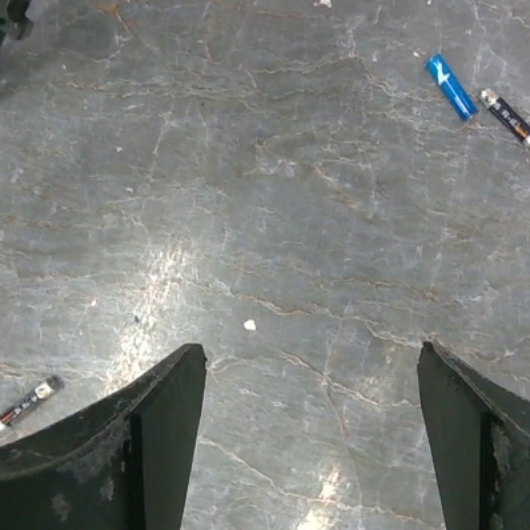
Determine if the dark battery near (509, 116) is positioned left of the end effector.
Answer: No.
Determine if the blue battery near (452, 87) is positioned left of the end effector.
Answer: No.
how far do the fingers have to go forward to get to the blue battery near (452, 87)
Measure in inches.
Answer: Around 8.1 in.
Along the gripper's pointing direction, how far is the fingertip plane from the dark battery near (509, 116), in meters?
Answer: Around 0.192 m.
